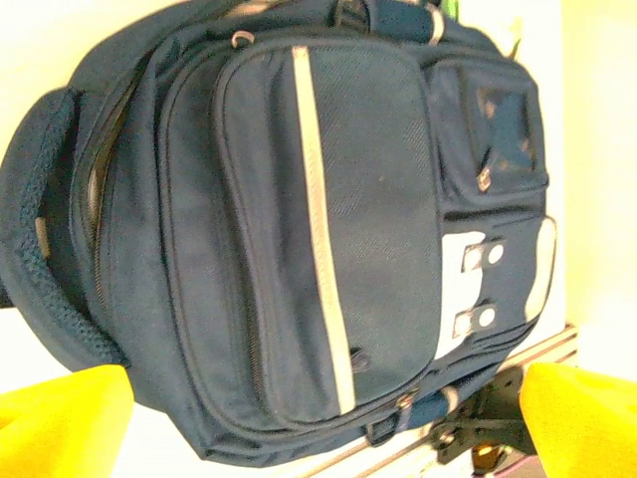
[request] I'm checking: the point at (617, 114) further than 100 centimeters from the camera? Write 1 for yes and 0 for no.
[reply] 0
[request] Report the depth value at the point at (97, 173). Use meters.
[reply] 0.190 meters.
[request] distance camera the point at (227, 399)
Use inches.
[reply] 8.4 inches.
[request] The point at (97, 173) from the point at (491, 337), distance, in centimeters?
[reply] 34.6 centimeters.
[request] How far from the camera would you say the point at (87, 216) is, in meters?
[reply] 0.181 meters.
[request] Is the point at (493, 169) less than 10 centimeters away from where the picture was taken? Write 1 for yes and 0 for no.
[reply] 0
